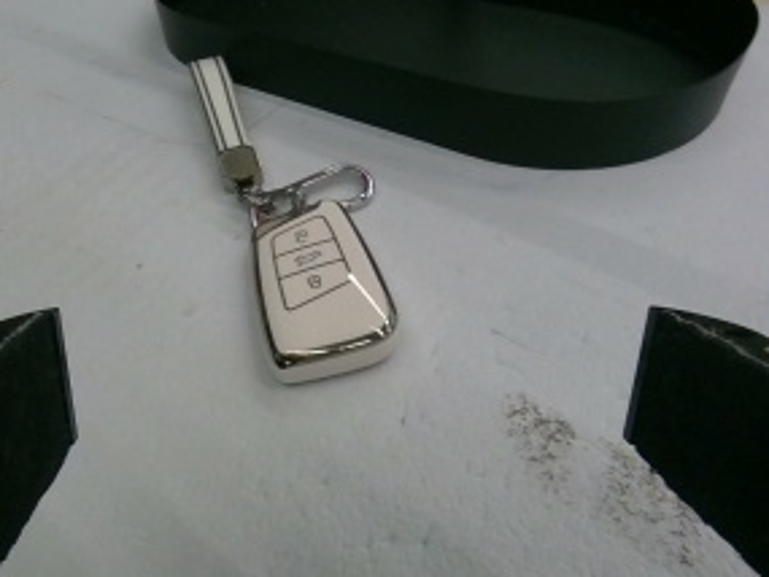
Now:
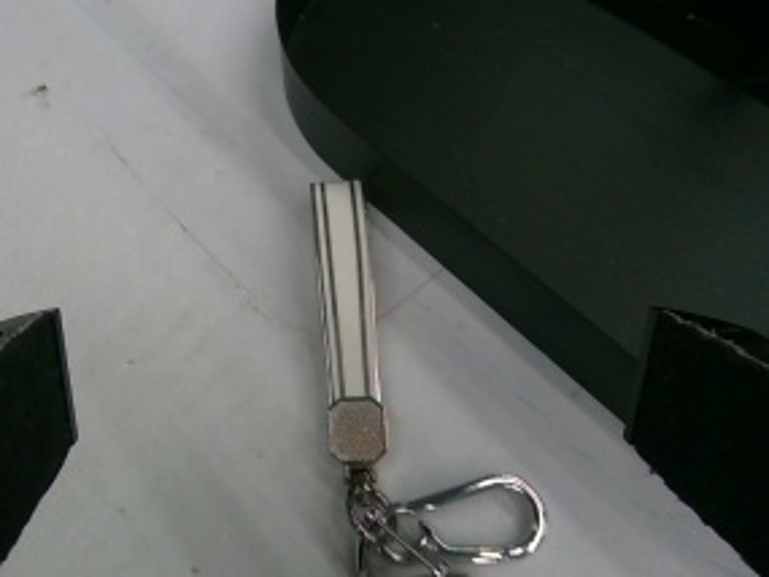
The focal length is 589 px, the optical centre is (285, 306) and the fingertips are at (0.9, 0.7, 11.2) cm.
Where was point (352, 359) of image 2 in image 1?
[229, 133]
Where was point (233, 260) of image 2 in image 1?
[143, 124]
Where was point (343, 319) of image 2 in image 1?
[220, 117]
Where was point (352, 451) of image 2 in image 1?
[237, 172]
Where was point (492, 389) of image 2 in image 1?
[329, 140]
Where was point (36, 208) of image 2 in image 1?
out of view
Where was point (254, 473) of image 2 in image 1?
[174, 212]
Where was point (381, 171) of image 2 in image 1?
[238, 47]
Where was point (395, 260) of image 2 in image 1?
[254, 103]
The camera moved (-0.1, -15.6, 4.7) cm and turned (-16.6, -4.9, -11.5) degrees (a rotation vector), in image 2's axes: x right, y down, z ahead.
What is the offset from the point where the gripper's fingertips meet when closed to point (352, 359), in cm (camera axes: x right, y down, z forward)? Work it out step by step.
In image 1: (229, 133)
Lens distortion: small
Without the rotation = (229, 133) rotated by (16.6, 4.9, 11.5) degrees = (335, -78)
Parallax in y = -78 - 359 = -437 px
Pixels from centre = -78 - 306 = -384 px
Depth = (focal length · move down - pixels from centre · move ahead) / parallax = (589 · (-15.6) - (-384) · 4.7) / (-437) = (-9188.4 - (-1804.8)) / (-437) = -7383.6 / (-437) = 16.9 cm
Right of the camera = (x - centre x) · depth / focal length = (352 - 285) · 16.9 / 589 = 1.9 cm
Down from the camera = (y - centre y) · depth / focal length = (359 - 306) · 16.9 / 589 = 1.5 cm
From the fingertips = (right, down, depth) - fingertips = (1.9, 1.5, 16.9) - (0.9, 0.7, 11.2) = (1.0, 0.8, 5.7) cm
Is that point where the fingertips would close? no
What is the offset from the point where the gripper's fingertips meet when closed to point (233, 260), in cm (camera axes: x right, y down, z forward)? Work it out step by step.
In image 1: (143, 124)
Lens distortion: small
Without the rotation = (143, 124) rotated by (16.6, 4.9, 11.5) degrees = (241, -107)
Parallax in y = -107 - 260 = -367 px
Pixels from centre = -107 - 306 = -413 px
Depth = (focal length · move down - pixels from centre · move ahead) / parallax = (589 · (-15.6) - (-413) · 4.7) / (-367) = (-9188.4 - (-1941.1)) / (-367) = -7247.3 / (-367) = 19.7 cm
Right of the camera = (x - centre x) · depth / focal length = (233 - 285) · 19.7 / 589 = -1.7 cm
Down from the camera = (y - centre y) · depth / focal length = (260 - 306) · 19.7 / 589 = -1.5 cm
From the fingertips = (right, down, depth) - fingertips = (-1.7, -1.5, 19.7) - (0.9, 0.7, 11.2) = (-2.6, -2.2, 8.5) cm
Is that point where the fingertips would close? no
